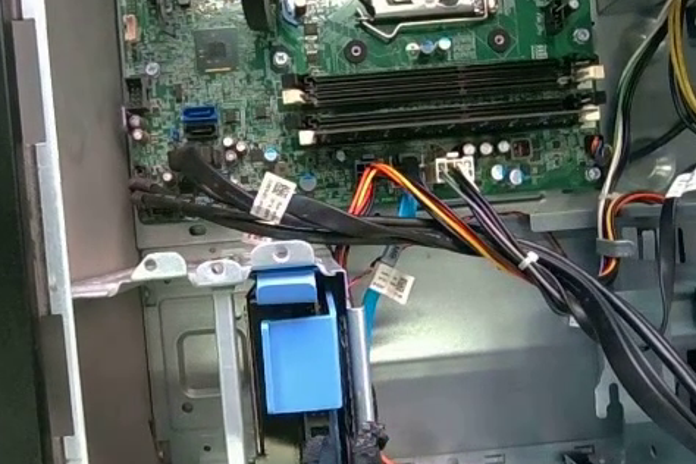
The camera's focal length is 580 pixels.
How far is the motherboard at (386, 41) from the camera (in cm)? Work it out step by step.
True size ~ 24.7 cm
Edges: (121, 41), (593, 41)
Size in pixels = 593 - 121 = 472 px
Depth = focal length * true size / size in pixels = 580 * 24.7 / 472 = 30.4 cm
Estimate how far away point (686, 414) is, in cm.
19.8
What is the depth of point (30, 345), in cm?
14.3
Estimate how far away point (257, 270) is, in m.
0.16
